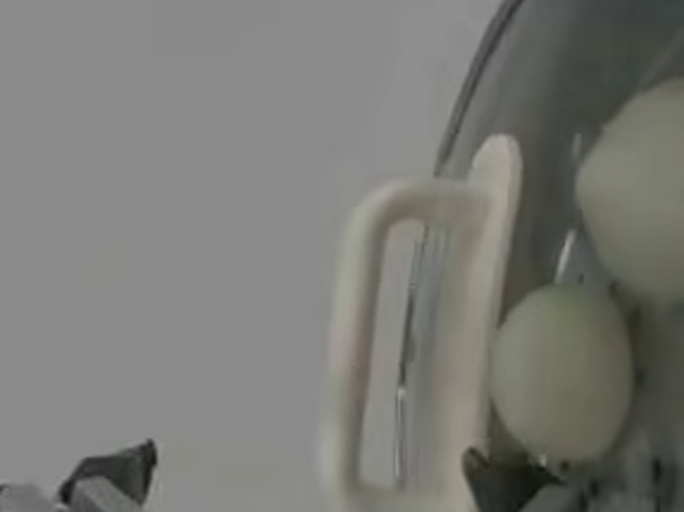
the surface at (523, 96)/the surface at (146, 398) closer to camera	the surface at (523, 96)
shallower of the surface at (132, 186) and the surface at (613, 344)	the surface at (613, 344)
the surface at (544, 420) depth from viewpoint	0.331 meters
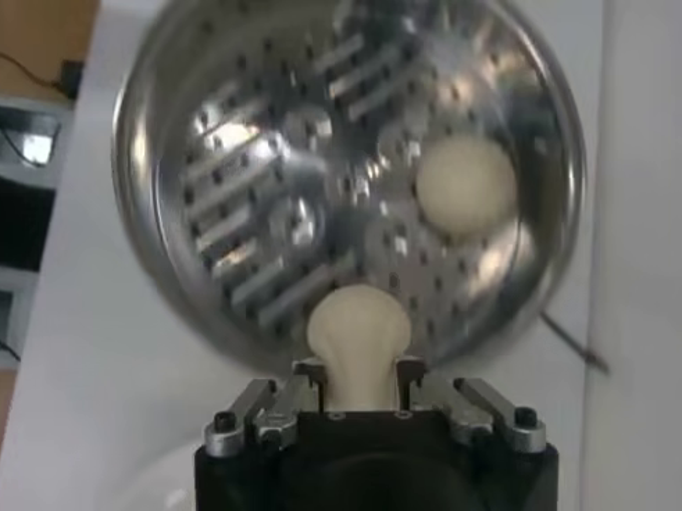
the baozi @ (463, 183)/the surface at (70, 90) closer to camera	the baozi @ (463, 183)
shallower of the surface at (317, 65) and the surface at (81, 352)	the surface at (317, 65)
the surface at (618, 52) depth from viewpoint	0.560 meters
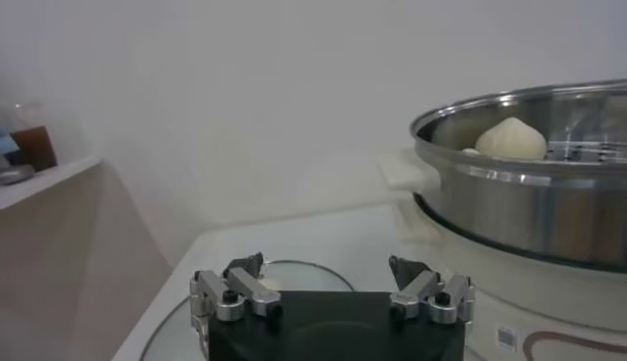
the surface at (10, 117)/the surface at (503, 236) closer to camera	the surface at (503, 236)
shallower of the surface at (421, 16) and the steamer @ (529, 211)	the steamer @ (529, 211)
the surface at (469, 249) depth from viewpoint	0.272 meters
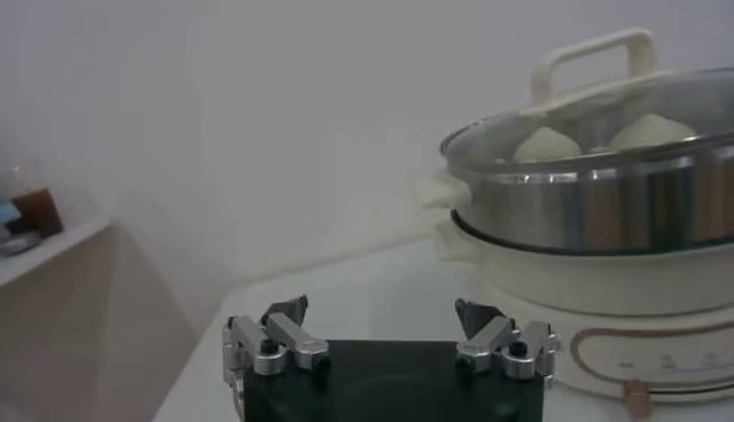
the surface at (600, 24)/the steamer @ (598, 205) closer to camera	the steamer @ (598, 205)
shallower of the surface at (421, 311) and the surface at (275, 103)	the surface at (421, 311)
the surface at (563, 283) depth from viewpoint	0.292 meters
